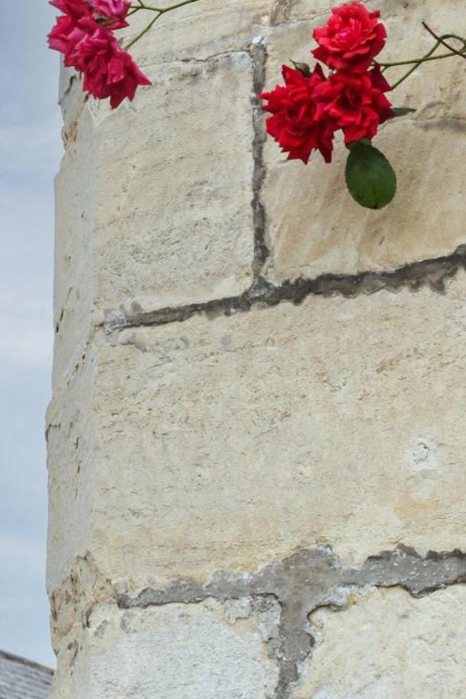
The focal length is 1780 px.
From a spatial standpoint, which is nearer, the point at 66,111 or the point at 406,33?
the point at 406,33

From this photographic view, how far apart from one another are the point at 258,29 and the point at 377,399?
55 centimetres

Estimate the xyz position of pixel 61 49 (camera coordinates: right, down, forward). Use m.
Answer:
(-0.21, -0.37, 2.19)

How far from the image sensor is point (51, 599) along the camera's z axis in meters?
2.38

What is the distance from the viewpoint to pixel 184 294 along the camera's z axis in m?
2.27

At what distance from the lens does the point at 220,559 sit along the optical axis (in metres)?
2.14

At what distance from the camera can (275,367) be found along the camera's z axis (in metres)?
2.17

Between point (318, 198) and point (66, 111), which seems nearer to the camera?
point (318, 198)

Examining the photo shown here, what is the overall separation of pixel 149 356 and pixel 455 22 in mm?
560

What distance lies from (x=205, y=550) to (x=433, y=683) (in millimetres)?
338

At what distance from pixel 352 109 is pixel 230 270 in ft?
0.96

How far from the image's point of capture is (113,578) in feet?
7.19

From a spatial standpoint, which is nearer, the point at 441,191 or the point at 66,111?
the point at 441,191

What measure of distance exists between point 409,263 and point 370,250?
0.06 metres

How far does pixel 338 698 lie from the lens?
202cm

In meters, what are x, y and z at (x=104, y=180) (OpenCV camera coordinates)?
(-0.17, -0.23, 2.39)

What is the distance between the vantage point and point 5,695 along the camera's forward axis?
678 inches

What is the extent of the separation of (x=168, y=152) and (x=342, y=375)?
0.42 m

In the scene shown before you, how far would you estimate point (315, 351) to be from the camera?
2.15 metres

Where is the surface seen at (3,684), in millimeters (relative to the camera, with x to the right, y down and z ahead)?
(-2309, 3361, 17792)

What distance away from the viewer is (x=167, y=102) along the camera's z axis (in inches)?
93.3
